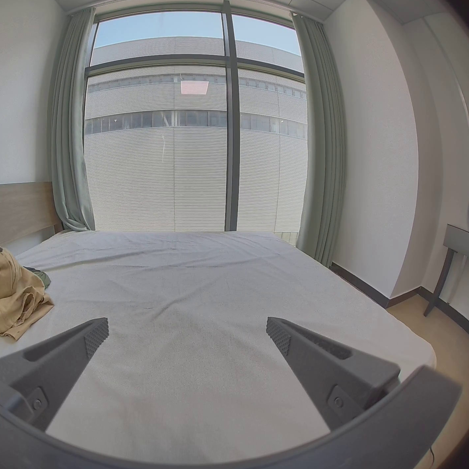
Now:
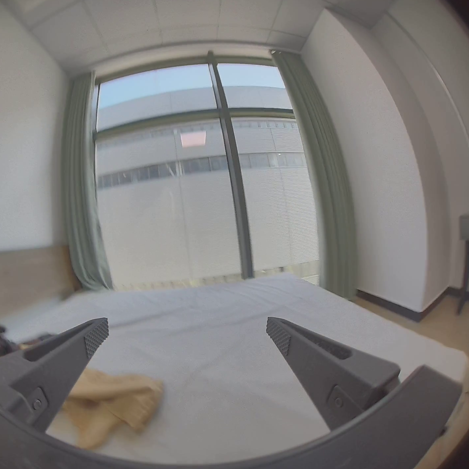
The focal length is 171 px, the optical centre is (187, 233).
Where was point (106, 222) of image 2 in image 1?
[93, 163]
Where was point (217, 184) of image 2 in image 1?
[213, 140]
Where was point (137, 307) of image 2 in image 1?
[117, 248]
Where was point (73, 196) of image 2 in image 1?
[61, 133]
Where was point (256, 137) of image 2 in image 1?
[261, 99]
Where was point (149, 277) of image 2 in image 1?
[131, 223]
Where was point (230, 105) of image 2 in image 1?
[239, 56]
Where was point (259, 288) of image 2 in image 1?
[240, 240]
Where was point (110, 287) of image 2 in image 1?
[92, 228]
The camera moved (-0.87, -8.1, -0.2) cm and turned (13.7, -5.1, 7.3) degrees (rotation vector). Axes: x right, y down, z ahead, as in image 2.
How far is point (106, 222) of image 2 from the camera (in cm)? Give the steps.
Match in image 1: (93, 163)
Lens distortion: too large to triangulate
Depth by eye ≈ 161.4 cm
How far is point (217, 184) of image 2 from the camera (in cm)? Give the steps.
Match in image 1: (213, 140)
Lens distortion: too large to triangulate
Depth by eye ≈ 159.2 cm
